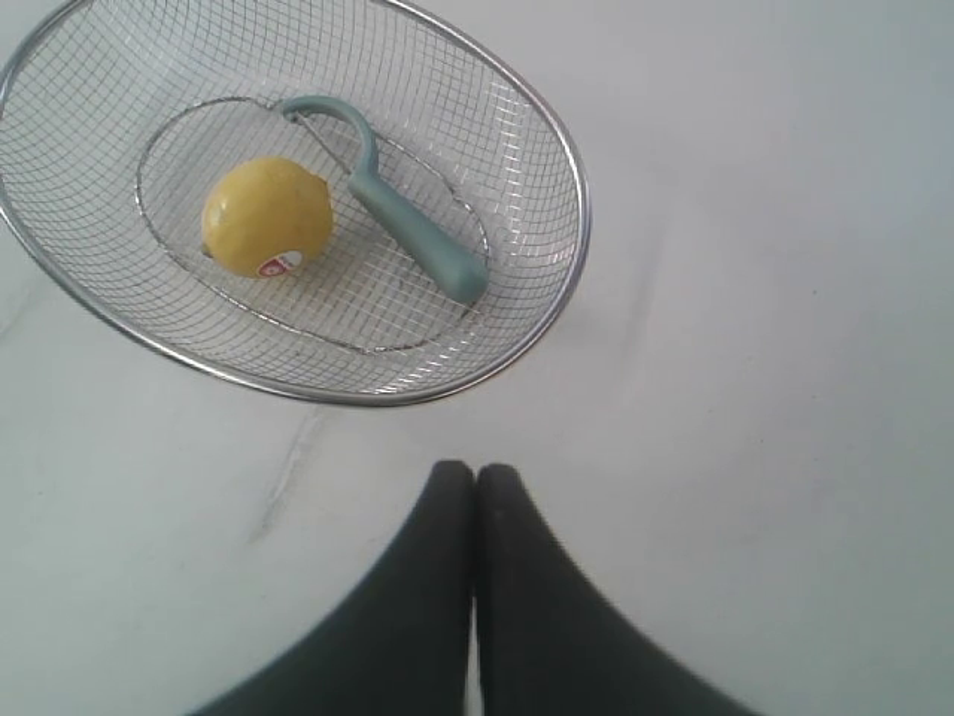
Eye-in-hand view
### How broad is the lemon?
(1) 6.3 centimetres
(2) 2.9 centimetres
1

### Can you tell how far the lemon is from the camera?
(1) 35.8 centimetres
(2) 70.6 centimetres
1

